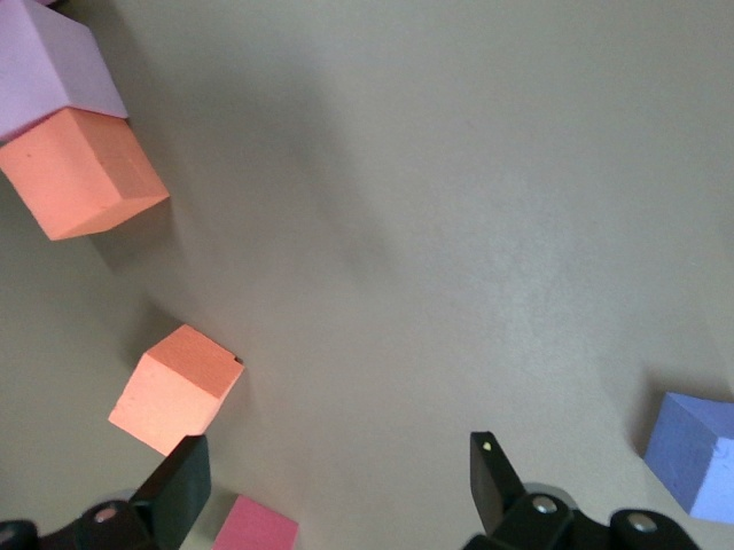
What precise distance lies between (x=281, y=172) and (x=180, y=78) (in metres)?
0.094

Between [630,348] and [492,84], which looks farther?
[630,348]

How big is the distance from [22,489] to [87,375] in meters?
0.137

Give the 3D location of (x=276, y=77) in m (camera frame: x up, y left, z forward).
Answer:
(0.137, 0.064, 0.303)

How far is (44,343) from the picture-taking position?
1.177 feet

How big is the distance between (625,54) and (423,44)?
0.435ft

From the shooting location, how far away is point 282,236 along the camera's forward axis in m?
0.327

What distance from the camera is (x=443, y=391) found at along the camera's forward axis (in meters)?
0.348

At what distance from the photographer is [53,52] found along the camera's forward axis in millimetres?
259

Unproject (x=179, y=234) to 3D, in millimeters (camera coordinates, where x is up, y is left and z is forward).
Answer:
(32, 142, 331)

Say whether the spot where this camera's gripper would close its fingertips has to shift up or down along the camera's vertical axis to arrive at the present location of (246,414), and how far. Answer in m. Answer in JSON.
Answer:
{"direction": "down", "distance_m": 0.053}

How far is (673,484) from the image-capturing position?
0.311m

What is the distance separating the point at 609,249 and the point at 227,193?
10.98 inches

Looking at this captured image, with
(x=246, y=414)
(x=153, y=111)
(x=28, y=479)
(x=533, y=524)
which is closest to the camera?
(x=533, y=524)

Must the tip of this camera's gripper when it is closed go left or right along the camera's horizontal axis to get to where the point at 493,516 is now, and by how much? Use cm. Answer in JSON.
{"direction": "right", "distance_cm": 4.5}

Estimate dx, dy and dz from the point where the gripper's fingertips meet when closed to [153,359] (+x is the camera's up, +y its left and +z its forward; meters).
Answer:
(0.005, 0.133, 0.128)

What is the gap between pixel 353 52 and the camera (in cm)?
29.6

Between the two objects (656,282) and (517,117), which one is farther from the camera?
(656,282)

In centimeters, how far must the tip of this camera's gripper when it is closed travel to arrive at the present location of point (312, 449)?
22.1

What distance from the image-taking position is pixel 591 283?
32.3 cm

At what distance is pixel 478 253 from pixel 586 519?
233 mm

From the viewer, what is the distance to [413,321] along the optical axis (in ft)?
1.103

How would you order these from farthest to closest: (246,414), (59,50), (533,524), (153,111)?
(246,414) → (153,111) → (59,50) → (533,524)

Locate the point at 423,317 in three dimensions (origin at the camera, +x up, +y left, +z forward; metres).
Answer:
(-0.031, -0.041, 0.335)

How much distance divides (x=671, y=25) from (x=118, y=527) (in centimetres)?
38.0

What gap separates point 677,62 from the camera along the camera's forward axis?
288 mm
